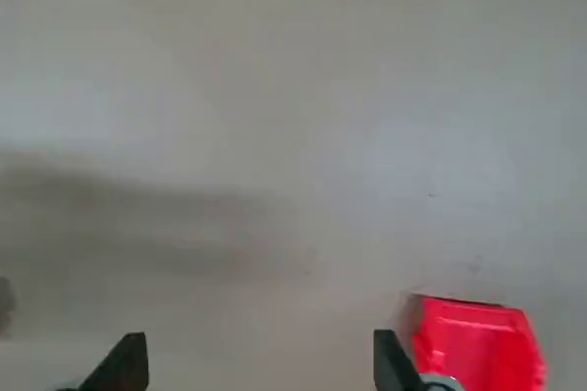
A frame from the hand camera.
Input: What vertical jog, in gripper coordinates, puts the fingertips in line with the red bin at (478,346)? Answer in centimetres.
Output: down: 15.2
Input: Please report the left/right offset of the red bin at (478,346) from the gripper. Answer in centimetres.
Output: right: 23.4
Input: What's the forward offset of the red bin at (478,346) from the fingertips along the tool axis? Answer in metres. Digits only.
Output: 0.277
